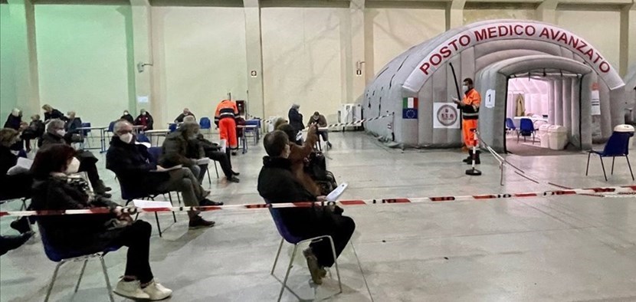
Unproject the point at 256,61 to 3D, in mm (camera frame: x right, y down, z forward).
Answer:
(-2395, -3466, 18609)

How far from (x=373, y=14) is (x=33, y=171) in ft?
58.6

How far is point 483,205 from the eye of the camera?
5.57 metres

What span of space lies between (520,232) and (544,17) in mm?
18049

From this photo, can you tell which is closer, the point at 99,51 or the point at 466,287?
the point at 466,287

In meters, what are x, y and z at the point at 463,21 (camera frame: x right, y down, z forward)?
(5.88, -5.23, 19.41)

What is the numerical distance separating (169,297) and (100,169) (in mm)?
7432

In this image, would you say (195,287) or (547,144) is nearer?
(195,287)

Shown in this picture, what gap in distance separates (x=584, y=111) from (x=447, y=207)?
7.21 m

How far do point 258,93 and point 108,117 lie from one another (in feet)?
18.9

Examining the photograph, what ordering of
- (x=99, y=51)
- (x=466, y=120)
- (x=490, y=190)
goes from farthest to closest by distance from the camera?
(x=99, y=51) → (x=466, y=120) → (x=490, y=190)

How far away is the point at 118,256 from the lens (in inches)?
156

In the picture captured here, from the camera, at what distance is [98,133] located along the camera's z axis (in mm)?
18359

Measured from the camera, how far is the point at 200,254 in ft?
13.0

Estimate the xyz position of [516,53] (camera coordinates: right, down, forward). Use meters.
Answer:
(4.83, -2.37, 11.65)

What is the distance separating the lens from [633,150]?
34.7ft

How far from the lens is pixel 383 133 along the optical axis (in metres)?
13.7

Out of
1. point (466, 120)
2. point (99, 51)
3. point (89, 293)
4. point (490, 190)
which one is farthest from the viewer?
point (99, 51)

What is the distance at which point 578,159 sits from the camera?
370 inches

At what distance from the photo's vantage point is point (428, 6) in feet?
63.8

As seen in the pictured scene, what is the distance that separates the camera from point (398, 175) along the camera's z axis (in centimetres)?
788

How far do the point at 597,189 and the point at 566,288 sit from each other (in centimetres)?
116

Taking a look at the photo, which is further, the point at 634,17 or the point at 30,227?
the point at 634,17
